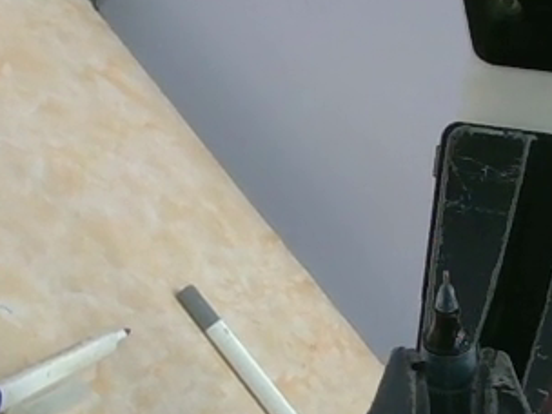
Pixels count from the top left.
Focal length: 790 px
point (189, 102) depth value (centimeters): 83
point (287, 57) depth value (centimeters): 78
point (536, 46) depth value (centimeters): 20
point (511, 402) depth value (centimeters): 10
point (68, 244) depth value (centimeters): 49
